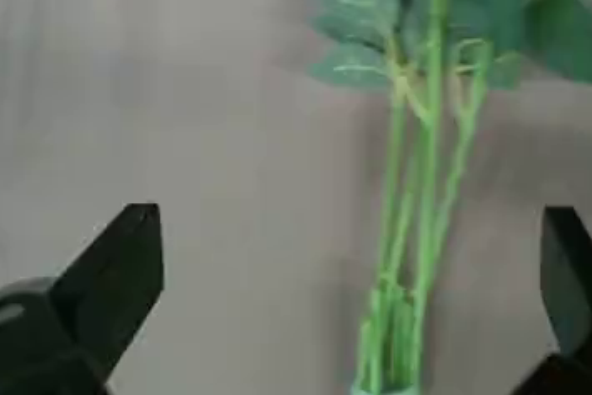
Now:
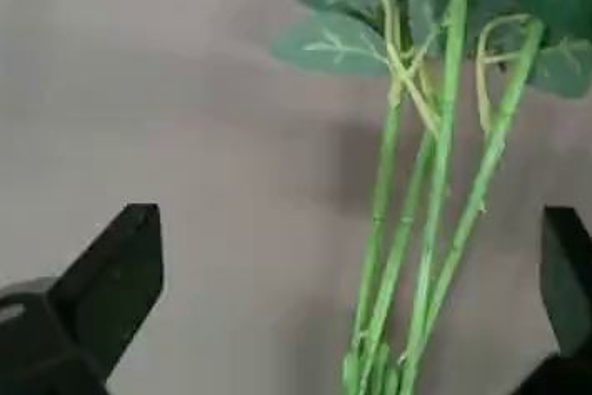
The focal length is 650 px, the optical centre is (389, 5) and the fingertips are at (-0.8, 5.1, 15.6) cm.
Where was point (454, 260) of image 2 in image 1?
[446, 209]
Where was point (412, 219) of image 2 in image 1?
[414, 188]
